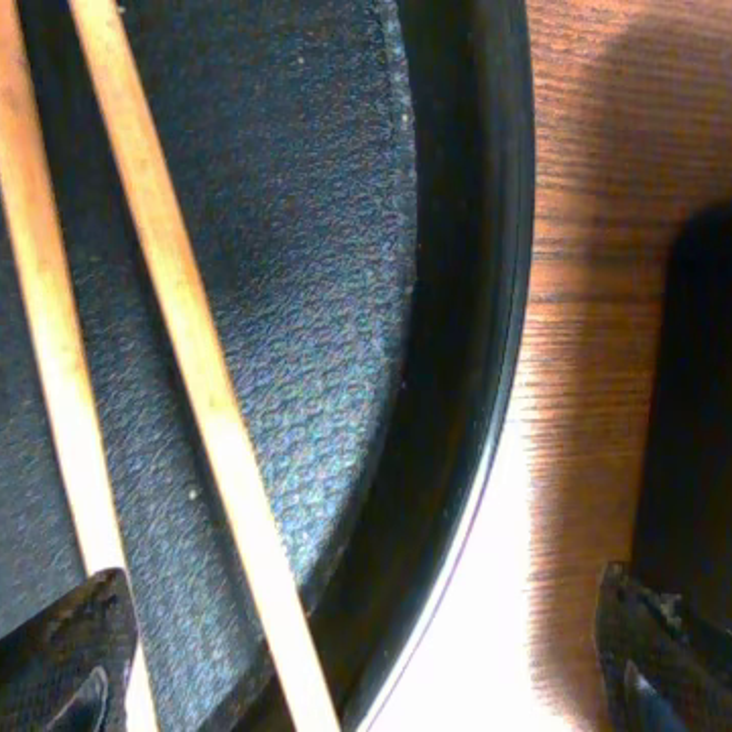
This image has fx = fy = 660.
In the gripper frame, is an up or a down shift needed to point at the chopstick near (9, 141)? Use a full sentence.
To aim directly at the chopstick near (9, 141), the end effector must shift, in its own frame, up.
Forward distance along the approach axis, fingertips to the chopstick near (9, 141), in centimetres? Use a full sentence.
To be level with the chopstick near (9, 141), the gripper must still advance 4 cm.
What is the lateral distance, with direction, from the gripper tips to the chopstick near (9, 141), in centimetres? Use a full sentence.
Taken left-right from the claw, the chopstick near (9, 141) is located 6 cm to the left.
